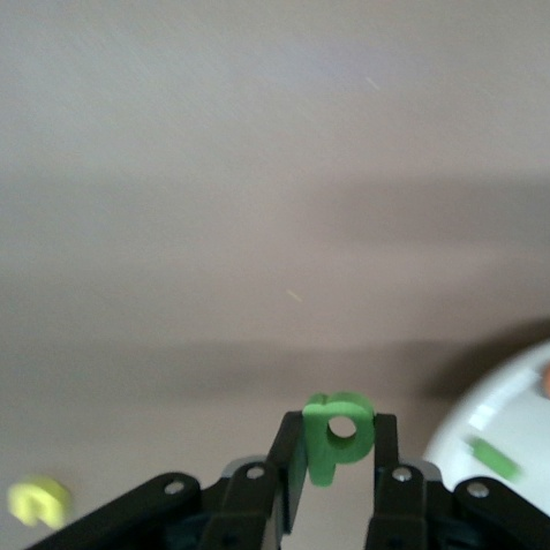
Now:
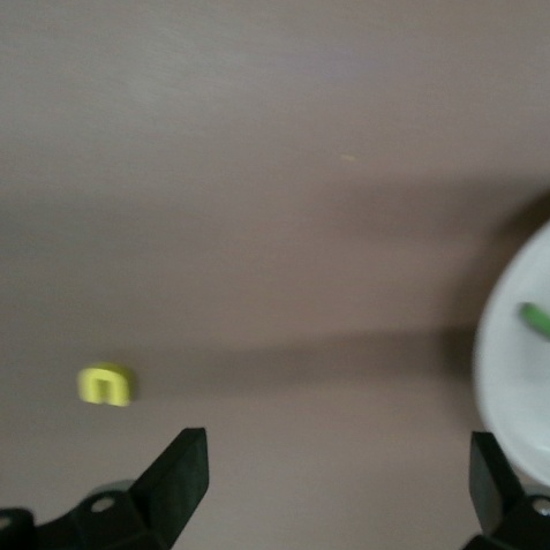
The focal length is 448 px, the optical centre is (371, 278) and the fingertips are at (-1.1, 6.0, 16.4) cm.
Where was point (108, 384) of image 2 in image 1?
[42, 506]
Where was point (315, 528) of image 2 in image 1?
out of view
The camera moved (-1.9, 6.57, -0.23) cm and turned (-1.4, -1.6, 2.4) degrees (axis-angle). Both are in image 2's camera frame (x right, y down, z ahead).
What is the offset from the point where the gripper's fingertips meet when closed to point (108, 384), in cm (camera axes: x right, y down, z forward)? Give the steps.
Same point in image 1: (42, 506)
Lens distortion: small
With the camera's turn undone = (42, 506) rotated by (1.4, 1.6, -2.4) degrees = (74, 501)
Disparity in y = 501 − 384 = 117 px
Pixels from centre = 501 − 278 = 223 px
Depth = (focal length × move down − pixels from centre × move ahead) / disparity = (448 × 6.57 − 223 × (-0.23)) / 117 = (2943.36 − (-51.29)) / 117 = 2994.65 / 117 = 25.6 cm
Right of the camera ≈ -15.2 cm
Down from the camera ≈ 6.1 cm
From the fingertips = (right, down, depth) − fingertips = (-15.2, 6.1, 25.6) − (-1.1, 6.0, 16.4) = (-14.1, 0.1, 9.2) cm
Would the fingertips close on that exact spot? no
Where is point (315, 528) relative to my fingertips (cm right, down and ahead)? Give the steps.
Same point in image 1: out of view, so can't triangulate
Depth ≈ 30.4 cm
Right of the camera ≈ -3.9 cm
Down from the camera ≈ 17.2 cm
From the fingertips = (right, down, depth) − fingertips = (-3.9, 17.2, 30.4) − (-1.1, 6.0, 16.4) = (-2.8, 11.2, 14.0) cm
Would the fingertips close on that exact spot? no
